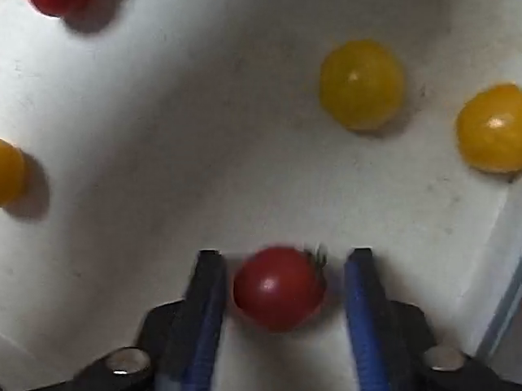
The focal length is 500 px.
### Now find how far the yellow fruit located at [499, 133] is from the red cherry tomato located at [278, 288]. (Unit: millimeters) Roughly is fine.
My estimate is 62 millimeters.

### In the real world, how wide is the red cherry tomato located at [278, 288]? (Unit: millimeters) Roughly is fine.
Best guess: 20 millimeters.

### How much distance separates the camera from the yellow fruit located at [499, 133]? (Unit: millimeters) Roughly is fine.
Looks like 110 millimeters.

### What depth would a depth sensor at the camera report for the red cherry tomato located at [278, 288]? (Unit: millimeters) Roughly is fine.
About 108 millimeters from the camera.

